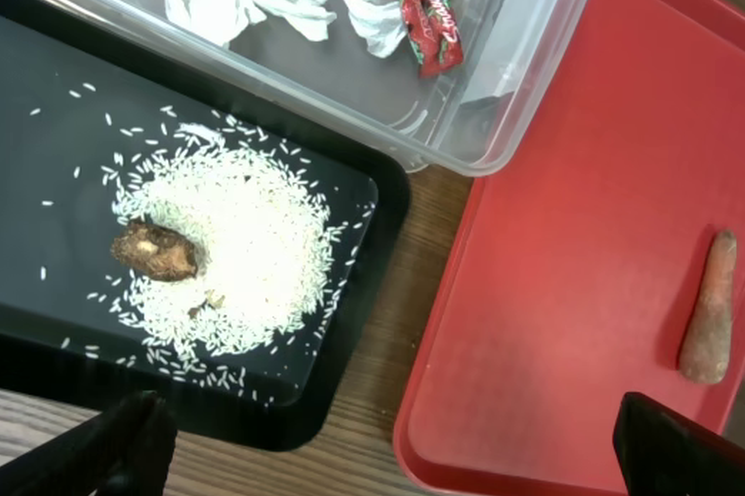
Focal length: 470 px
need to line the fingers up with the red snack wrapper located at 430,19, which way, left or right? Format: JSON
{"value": "right"}
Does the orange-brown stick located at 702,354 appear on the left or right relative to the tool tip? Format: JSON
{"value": "right"}
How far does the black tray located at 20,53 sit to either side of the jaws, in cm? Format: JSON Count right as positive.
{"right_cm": -19.8}
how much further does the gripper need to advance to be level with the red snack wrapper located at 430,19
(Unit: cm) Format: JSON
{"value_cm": 22.6}
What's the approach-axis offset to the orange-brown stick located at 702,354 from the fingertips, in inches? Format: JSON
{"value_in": 8.9}
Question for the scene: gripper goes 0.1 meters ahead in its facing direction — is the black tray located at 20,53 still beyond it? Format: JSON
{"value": true}
